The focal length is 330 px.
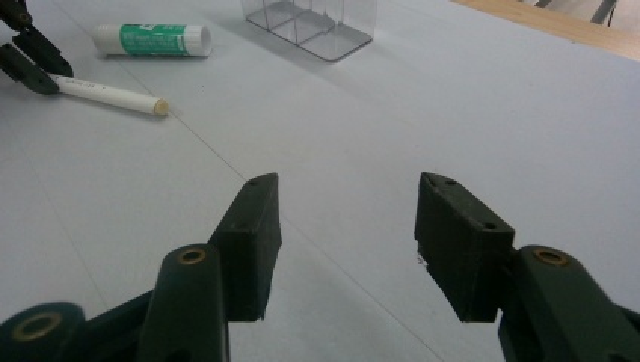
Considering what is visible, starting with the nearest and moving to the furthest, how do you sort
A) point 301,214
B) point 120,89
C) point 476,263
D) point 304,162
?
1. point 476,263
2. point 301,214
3. point 304,162
4. point 120,89

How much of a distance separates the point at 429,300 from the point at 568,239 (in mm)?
85

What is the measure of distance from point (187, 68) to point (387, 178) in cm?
19.6

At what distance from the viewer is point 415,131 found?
0.729 feet

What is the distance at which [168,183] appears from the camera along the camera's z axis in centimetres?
20.0

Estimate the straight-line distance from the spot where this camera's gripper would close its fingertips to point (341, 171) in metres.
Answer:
0.09

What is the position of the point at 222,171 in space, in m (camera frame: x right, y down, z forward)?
(-0.060, -0.006, 0.204)

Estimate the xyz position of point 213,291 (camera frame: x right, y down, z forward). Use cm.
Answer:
(-1.9, 2.0, 5.8)

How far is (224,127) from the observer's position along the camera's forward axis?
0.755 feet

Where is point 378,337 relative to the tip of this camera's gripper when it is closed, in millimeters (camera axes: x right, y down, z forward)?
(17, 62, 30)

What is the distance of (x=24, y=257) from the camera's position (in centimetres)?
17.1

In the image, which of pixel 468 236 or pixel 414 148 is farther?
pixel 414 148

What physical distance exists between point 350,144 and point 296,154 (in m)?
0.04

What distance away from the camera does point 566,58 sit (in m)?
0.27

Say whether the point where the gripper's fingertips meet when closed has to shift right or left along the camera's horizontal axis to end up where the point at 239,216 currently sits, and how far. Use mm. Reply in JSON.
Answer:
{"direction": "left", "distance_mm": 28}

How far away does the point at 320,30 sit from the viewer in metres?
0.26

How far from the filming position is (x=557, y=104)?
0.24 metres

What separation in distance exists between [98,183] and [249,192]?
0.16m

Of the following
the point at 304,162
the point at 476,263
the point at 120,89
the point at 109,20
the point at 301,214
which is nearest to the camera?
the point at 476,263

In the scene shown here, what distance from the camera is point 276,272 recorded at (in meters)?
0.16

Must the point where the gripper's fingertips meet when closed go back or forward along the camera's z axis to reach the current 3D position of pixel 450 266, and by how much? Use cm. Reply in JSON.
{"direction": "back", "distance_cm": 3.0}

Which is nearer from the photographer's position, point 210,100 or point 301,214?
point 301,214

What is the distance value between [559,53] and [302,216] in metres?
0.27

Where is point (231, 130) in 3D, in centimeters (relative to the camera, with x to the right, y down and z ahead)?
(-6.1, -3.5, 22.8)

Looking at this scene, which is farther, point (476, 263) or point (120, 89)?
point (120, 89)

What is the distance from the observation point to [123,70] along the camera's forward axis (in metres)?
0.28
